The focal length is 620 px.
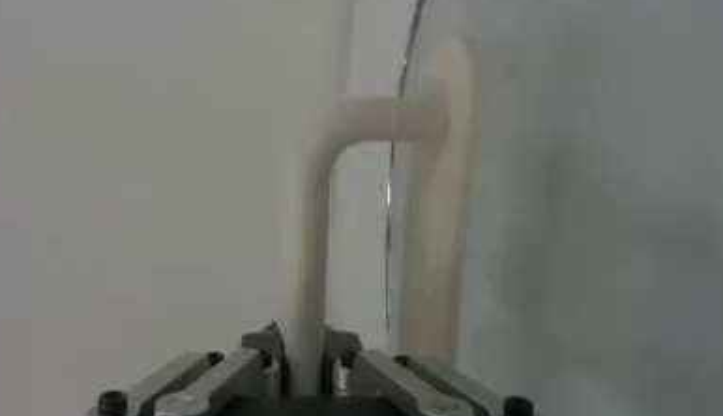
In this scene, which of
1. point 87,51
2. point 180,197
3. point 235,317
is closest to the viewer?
point 87,51

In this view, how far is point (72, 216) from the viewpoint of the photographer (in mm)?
528

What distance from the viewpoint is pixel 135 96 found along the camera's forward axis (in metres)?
0.504

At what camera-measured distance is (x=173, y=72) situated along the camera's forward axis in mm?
503

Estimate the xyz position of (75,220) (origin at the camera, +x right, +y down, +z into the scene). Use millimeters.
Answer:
(-259, 11, 530)

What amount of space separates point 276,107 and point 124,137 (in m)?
0.135

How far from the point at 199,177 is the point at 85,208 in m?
0.109

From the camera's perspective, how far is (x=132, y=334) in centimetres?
57.5

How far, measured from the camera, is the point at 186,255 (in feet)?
1.828

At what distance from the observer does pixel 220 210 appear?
1.799 feet

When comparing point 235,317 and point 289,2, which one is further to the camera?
point 235,317

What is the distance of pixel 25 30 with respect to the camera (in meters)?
0.473

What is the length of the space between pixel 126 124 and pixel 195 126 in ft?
0.198

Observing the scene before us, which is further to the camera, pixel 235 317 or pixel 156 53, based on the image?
pixel 235 317

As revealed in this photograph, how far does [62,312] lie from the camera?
0.556m

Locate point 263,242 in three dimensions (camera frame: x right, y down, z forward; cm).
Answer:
(-9.2, 3.2, 56.4)

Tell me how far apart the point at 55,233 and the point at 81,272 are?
1.75 inches
